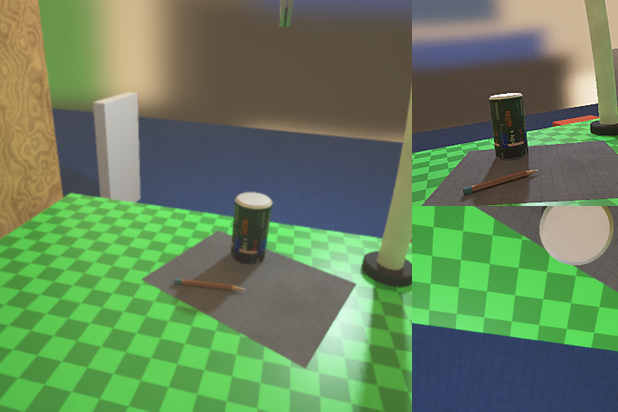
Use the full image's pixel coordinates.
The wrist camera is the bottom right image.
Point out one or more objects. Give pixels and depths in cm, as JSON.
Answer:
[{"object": "can", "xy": [575, 225], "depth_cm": 36.6}]

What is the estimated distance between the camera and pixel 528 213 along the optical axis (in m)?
0.485

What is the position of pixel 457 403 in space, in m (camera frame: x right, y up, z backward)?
(-0.195, -0.320, -1.430)

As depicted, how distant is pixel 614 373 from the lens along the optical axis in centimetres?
134.6

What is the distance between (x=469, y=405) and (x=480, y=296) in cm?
97.4

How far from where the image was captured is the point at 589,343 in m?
0.535

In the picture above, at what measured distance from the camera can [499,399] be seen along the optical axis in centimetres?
141.3

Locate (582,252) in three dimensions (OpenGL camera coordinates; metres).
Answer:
(0.060, 0.051, -0.373)

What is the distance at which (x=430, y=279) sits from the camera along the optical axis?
0.523 meters

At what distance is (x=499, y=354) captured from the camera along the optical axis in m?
1.355

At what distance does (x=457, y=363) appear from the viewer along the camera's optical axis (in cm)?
137.8

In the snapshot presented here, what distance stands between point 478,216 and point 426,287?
11.1 centimetres

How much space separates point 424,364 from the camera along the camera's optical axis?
1.389 metres
